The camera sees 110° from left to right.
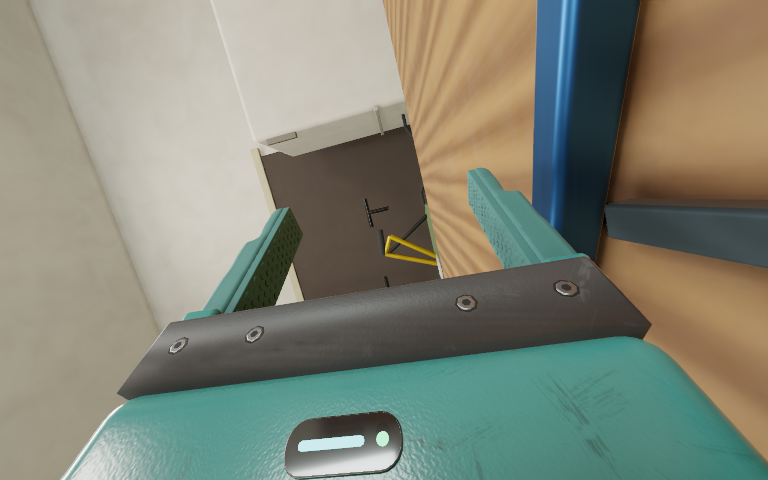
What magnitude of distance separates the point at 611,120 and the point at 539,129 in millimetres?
25

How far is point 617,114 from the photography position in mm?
105

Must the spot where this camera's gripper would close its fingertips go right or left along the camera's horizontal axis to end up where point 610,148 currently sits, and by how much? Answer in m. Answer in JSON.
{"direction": "right", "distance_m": 0.096}

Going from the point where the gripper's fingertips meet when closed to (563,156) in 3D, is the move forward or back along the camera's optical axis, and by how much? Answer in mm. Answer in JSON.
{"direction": "back", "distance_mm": 39}

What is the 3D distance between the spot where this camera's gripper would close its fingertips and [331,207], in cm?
325.1

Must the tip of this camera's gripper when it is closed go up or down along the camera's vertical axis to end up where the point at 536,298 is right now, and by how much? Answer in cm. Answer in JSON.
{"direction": "down", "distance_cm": 3.2}

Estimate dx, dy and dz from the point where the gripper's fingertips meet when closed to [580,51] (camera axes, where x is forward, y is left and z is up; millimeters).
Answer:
(-57, -72, 46)

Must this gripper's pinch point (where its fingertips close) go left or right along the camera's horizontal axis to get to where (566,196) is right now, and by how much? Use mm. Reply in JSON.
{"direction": "right", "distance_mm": 85}

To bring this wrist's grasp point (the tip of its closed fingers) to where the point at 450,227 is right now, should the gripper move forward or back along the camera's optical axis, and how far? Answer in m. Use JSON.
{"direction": "forward", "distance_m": 0.435}

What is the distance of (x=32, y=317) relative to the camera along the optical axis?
2571mm

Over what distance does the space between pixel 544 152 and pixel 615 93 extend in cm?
2.9

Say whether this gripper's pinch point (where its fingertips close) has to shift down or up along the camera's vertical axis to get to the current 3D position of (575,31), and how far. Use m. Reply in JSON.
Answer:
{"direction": "up", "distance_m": 0.051}

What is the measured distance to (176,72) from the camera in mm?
3184

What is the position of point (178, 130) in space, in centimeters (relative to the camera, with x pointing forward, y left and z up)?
(329.2, 251.5, 134.0)

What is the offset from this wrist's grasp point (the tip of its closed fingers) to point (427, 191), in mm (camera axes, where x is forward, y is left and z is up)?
(714, -143, 136)

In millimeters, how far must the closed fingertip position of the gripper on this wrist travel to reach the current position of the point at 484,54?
170

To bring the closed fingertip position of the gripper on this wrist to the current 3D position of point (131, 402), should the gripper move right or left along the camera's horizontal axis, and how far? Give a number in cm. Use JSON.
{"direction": "left", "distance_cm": 5.1}

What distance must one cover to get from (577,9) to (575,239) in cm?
9.3

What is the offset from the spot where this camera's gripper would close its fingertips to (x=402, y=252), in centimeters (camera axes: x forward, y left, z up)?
(320.8, -23.4, -17.6)

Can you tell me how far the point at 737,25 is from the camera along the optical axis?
0.069m
